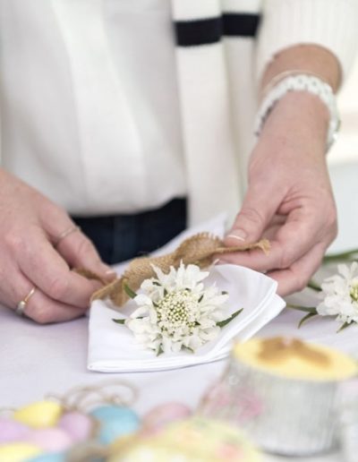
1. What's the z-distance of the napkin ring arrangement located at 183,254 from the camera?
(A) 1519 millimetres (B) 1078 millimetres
B
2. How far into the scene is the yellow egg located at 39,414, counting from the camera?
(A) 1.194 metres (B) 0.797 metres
B
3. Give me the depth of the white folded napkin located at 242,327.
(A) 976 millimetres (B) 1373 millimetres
A
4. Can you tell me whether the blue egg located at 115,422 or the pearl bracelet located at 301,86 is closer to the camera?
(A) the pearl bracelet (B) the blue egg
B
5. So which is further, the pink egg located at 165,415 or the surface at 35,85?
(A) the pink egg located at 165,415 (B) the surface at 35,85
B
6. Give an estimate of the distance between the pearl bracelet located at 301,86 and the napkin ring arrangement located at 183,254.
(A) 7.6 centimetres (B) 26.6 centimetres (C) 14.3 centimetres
B
